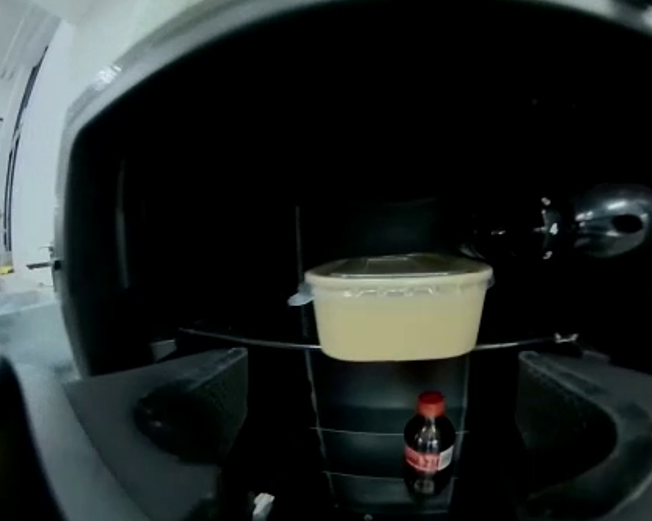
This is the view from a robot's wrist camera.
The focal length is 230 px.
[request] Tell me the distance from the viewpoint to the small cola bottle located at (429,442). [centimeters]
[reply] 21.7
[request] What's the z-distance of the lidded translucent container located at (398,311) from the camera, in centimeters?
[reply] 11.0
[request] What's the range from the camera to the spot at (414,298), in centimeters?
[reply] 10.8
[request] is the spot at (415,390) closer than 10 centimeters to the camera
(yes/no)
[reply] no
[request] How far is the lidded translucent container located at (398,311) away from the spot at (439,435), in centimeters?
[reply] 22.7
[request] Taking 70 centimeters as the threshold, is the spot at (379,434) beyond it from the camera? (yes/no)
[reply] no
